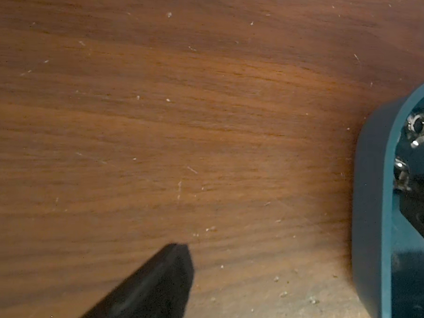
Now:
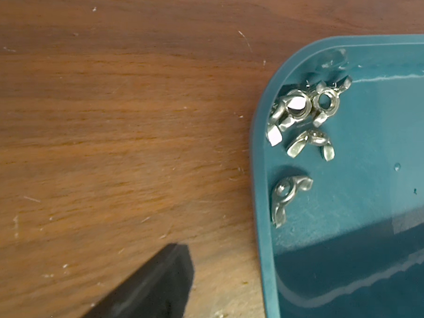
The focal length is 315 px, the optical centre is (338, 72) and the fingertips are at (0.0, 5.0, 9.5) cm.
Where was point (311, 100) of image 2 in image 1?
[413, 123]
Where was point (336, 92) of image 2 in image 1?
out of view
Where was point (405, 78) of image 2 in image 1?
out of view
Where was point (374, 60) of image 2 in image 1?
out of view
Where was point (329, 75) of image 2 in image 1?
out of view
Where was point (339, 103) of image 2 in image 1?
out of view
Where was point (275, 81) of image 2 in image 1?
[409, 104]
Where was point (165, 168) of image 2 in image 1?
[286, 163]
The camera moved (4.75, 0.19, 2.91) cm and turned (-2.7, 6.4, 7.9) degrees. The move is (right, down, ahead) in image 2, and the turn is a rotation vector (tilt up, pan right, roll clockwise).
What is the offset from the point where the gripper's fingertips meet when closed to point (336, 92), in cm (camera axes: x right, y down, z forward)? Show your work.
Match in image 1: out of view, so can't triangulate
Depth ≈ 21.9 cm
Right of the camera = (x − centre x) × depth ÷ focal length = (336 − 338) × 21.9 ÷ 315 = -0.1 cm
Down from the camera = (y − centre y) × depth ÷ focal length = (92 − 72) × 21.9 ÷ 315 = 1.4 cm
From the fingertips = (right, down, depth) − fingertips = (-0.1, 1.4, 21.9) − (0.0, 5.0, 9.5) = (-0.1, -3.6, 12.4) cm
Would the fingertips close on that exact spot? no
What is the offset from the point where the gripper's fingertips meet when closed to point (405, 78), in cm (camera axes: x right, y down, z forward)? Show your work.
Match in image 1: out of view, so can't triangulate
Depth ≈ 25.8 cm
Right of the camera = (x − centre x) × depth ÷ focal length = (405 − 338) × 25.8 ÷ 315 = 5.5 cm
Down from the camera = (y − centre y) × depth ÷ focal length = (78 − 72) × 25.8 ÷ 315 = 0.5 cm
From the fingertips = (right, down, depth) − fingertips = (5.5, 0.5, 25.8) − (0.0, 5.0, 9.5) = (5.5, -4.5, 16.3) cm
Would the fingertips close on that exact spot? no
